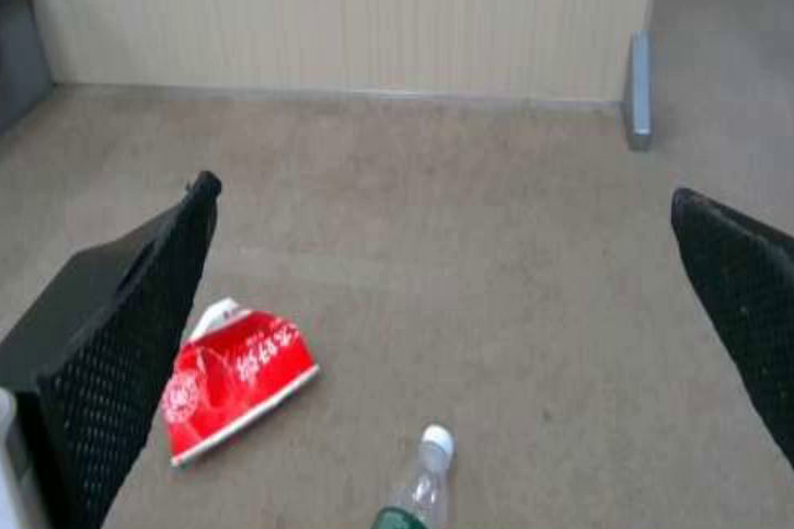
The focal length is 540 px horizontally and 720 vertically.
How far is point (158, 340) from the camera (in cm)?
9.5
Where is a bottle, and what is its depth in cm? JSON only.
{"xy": [411, 525], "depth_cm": 43.8}
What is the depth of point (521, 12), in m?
1.004
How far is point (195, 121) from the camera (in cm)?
105.4
